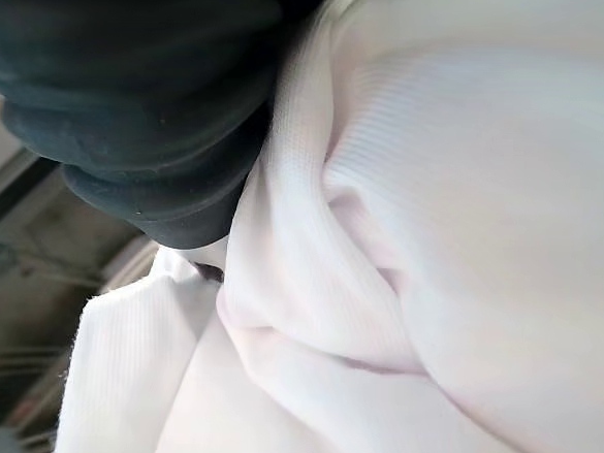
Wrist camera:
<question>Estimate how far from the lens pixel (494, 3) is. Measure in inches.</question>
<answer>2.2 inches</answer>
<question>How far is pixel (389, 304) from where the picture was taken in inches?</question>
<answer>2.5 inches</answer>
<question>Check whether the distance from the camera to pixel (579, 316) is below 1 inch.</question>
<answer>no</answer>
<question>Can you tell how far pixel (508, 294) is from the camera in inches?</question>
<answer>2.3 inches</answer>
<question>Tell me the distance from the camera to pixel (241, 42). Measure in inches.</question>
<answer>2.0 inches</answer>
<question>How far back from the lens is pixel (162, 200) in inches?</question>
<answer>2.6 inches</answer>
